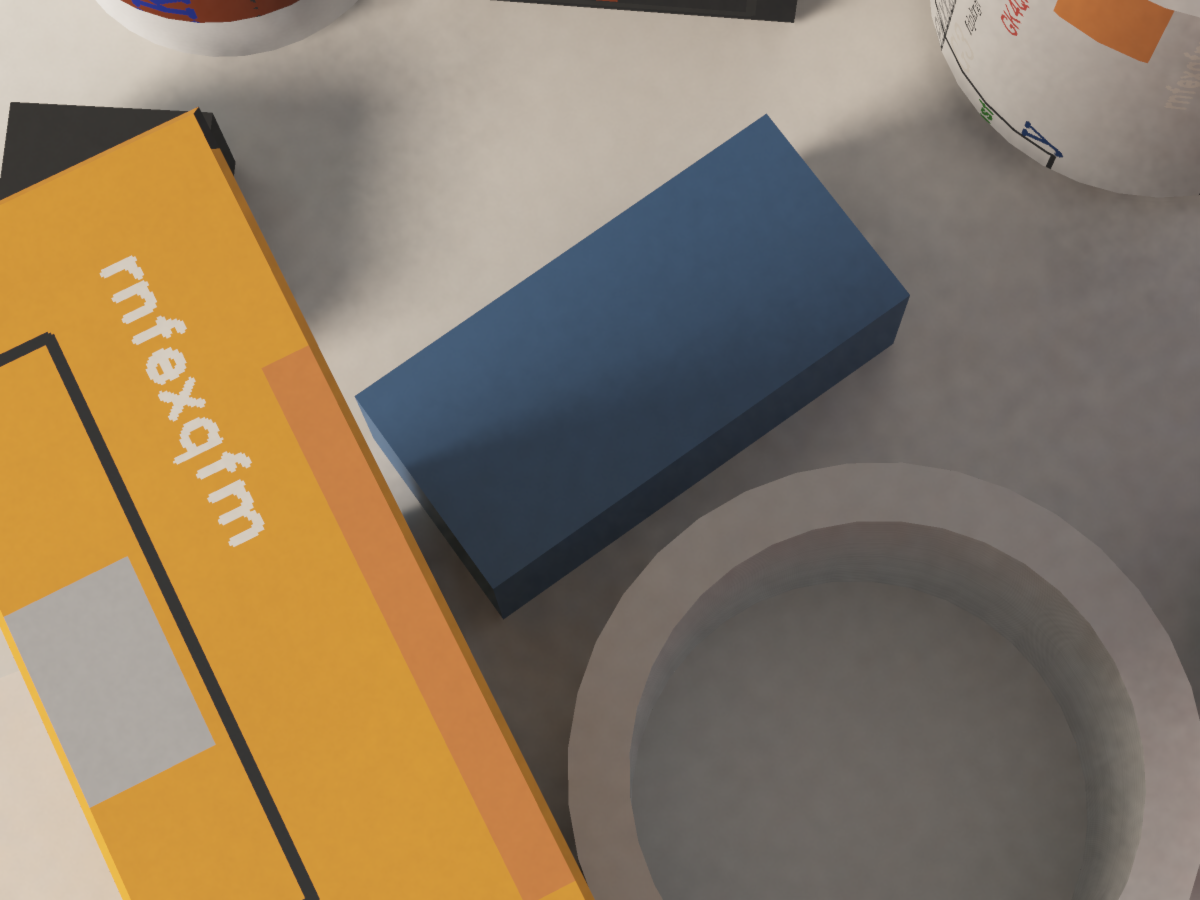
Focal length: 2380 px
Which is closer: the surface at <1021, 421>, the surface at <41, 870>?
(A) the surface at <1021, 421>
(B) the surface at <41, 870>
B
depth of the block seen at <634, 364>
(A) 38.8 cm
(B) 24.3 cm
A
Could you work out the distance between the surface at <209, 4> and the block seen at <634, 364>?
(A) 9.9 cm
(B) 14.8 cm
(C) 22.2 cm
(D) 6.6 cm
A
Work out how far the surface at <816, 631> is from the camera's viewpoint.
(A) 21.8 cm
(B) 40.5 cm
B
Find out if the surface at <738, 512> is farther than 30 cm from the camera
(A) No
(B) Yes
B
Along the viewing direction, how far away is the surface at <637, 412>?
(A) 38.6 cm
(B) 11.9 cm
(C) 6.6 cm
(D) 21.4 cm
A
